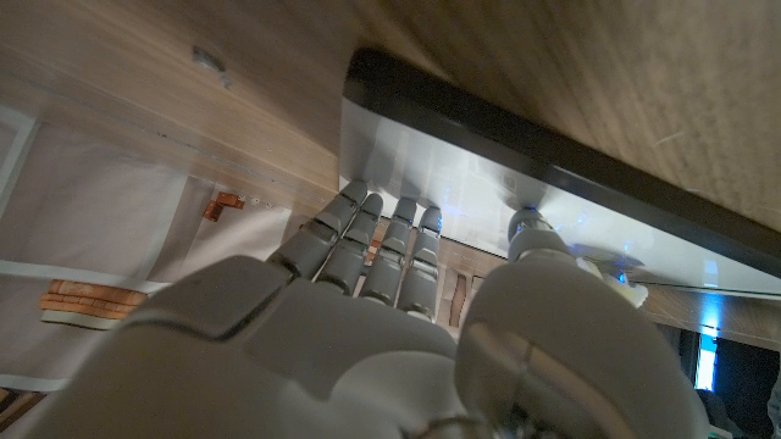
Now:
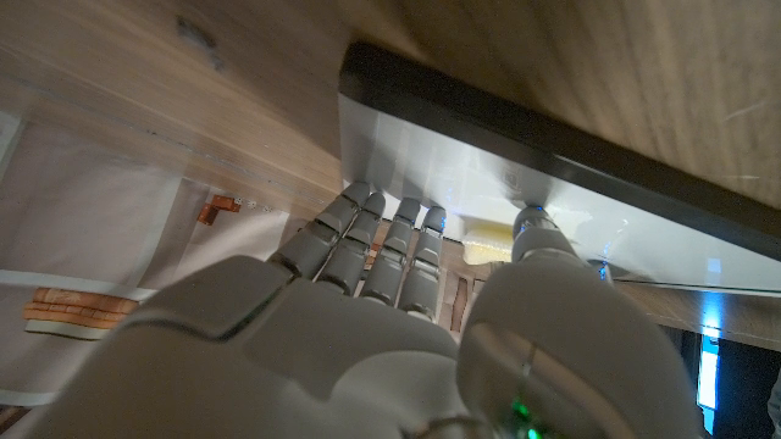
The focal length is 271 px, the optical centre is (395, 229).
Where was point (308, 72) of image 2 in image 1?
[307, 93]
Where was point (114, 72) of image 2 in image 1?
[129, 84]
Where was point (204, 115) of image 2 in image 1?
[212, 122]
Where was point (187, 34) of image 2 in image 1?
[200, 59]
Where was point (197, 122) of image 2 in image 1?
[204, 127]
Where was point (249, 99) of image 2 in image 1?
[254, 111]
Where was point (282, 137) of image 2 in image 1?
[284, 143]
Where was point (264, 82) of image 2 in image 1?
[267, 98]
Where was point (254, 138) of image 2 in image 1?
[258, 143]
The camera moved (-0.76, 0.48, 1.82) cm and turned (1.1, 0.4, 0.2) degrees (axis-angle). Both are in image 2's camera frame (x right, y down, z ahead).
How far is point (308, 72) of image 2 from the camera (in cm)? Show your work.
Match in image 1: (307, 93)
Lens distortion: small, but non-square pixels can throw off triangulation
Depth ≈ 13.6 cm
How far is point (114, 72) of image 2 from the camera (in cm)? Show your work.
Match in image 1: (129, 84)
Lens distortion: small, but non-square pixels can throw off triangulation
Depth ≈ 20.3 cm
